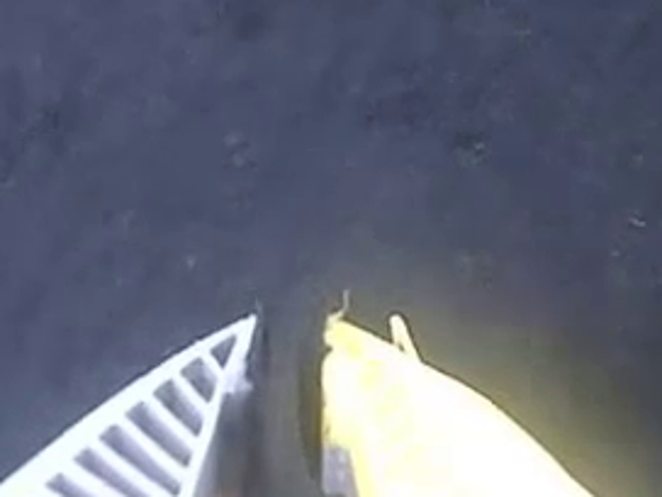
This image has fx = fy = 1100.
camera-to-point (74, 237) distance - 9.0 inches
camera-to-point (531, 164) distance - 9.1 inches
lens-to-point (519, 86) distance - 9.4 inches
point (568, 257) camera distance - 8.8 inches
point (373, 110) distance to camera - 9.2 inches
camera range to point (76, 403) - 8.5 inches
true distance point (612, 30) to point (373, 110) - 2.3 inches
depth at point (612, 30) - 9.5 inches
